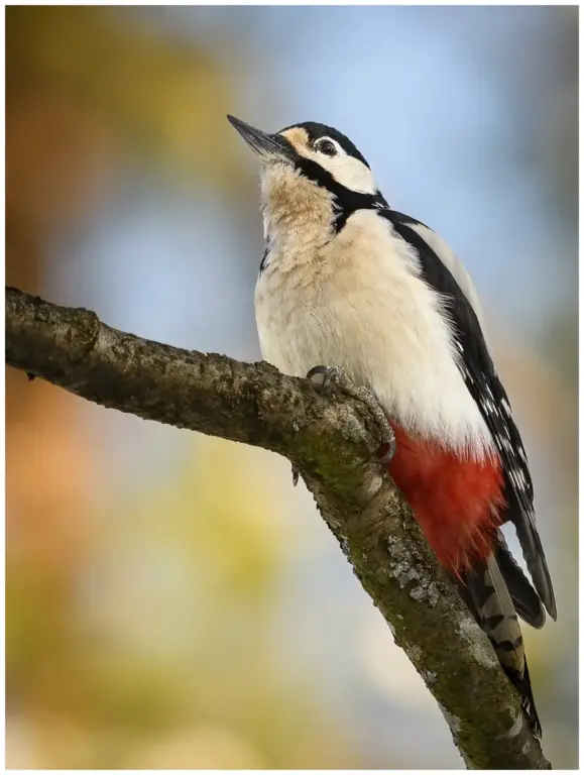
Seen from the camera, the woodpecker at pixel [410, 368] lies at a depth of 41.4 cm.
